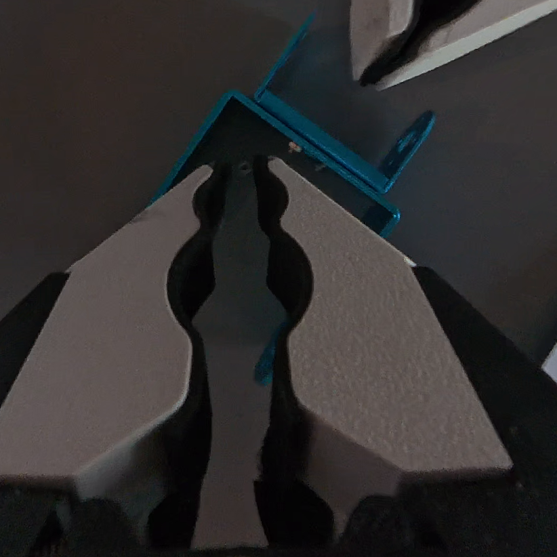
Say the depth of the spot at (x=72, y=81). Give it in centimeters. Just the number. 15.4
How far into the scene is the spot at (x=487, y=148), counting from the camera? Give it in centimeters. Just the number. 16.4
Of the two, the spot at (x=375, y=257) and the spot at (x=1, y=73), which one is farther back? spot at (x=1, y=73)
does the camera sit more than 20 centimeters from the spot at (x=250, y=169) No.
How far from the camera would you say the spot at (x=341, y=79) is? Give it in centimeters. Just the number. 15.7
